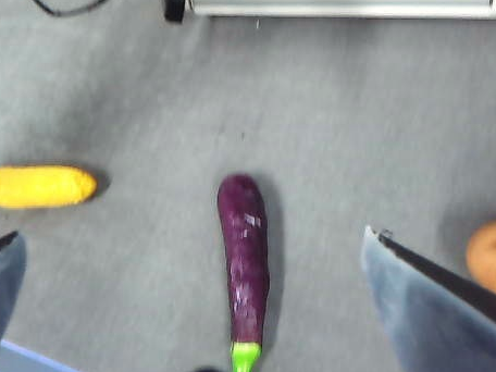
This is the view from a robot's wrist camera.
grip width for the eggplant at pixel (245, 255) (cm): 3.3
